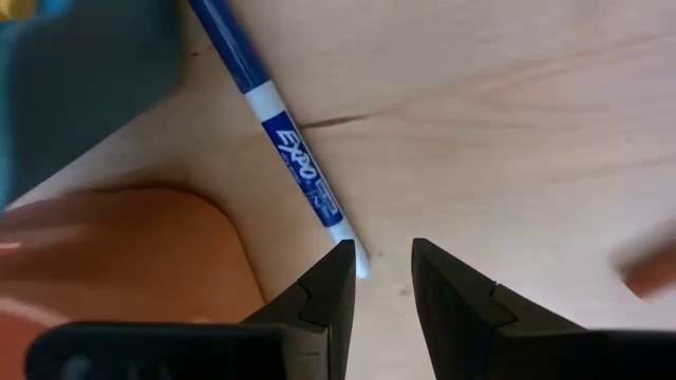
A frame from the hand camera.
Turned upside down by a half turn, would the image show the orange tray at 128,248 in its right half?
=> yes
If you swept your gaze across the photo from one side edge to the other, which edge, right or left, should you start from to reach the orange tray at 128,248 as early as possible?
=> left
